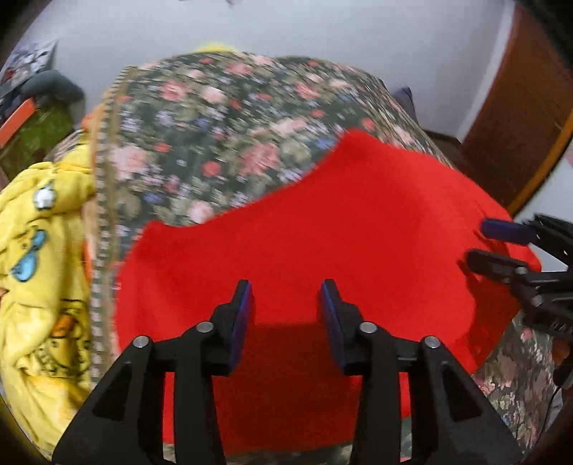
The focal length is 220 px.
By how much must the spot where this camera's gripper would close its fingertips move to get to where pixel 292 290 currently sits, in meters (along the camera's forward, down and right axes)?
(0.006, 0.004, 0.004)

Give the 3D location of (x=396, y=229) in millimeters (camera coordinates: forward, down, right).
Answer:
(157, 0, 85)

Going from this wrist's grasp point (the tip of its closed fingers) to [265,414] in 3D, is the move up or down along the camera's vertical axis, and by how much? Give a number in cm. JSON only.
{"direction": "down", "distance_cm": 6.3}

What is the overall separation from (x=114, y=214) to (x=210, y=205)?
146 millimetres

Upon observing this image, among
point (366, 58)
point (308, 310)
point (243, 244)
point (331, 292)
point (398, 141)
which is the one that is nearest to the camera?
point (331, 292)

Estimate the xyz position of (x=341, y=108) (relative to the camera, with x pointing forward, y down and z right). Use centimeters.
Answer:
(31.2, -19.8, 8.9)

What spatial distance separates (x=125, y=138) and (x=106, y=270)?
0.607ft

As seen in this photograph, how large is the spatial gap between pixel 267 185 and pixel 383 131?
225 mm

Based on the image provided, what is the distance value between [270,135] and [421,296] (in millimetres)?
281

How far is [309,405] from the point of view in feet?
0.291

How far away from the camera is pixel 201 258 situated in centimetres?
18.0

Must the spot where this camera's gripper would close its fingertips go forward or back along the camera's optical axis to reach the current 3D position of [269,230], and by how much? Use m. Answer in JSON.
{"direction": "forward", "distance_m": 0.046}

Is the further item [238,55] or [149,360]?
[238,55]

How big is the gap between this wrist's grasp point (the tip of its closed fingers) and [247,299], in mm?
35

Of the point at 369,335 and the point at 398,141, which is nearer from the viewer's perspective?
the point at 369,335

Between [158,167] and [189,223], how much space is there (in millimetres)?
95

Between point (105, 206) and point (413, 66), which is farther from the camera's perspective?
point (413, 66)

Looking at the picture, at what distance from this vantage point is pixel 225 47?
78.5cm

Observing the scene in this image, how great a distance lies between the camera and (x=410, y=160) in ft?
0.638

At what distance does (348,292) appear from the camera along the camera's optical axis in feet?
0.430

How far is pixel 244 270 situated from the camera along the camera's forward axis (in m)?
0.157

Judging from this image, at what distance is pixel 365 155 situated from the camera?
205 millimetres

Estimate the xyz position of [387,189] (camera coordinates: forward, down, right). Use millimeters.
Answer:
(179, -36, 89)

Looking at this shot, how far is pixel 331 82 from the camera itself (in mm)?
373

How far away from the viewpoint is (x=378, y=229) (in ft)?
0.523

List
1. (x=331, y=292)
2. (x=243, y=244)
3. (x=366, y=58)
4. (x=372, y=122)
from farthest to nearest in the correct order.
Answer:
(x=366, y=58) → (x=372, y=122) → (x=243, y=244) → (x=331, y=292)

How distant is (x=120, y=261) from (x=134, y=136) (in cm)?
17.8
